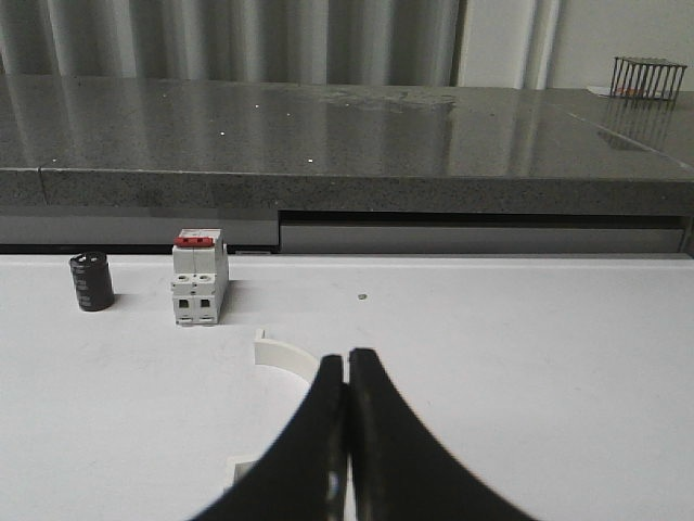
Please verify whether the lens is less than 20 centimeters from point (x=51, y=493). Write 1 for yes and 0 for no. -> 0
Where along the depth axis is point (x=395, y=289), counting from the camera? (in cm) Leave out the unit. -> 52.9
I need the actual distance from point (x=102, y=203) to point (x=395, y=289), not the on-screen one. (in cm) Leave out the unit. -> 30.8
Tell me how far into the scene point (x=521, y=357) sits, measured from the camera. (in cm) Leave out the unit. -> 43.4
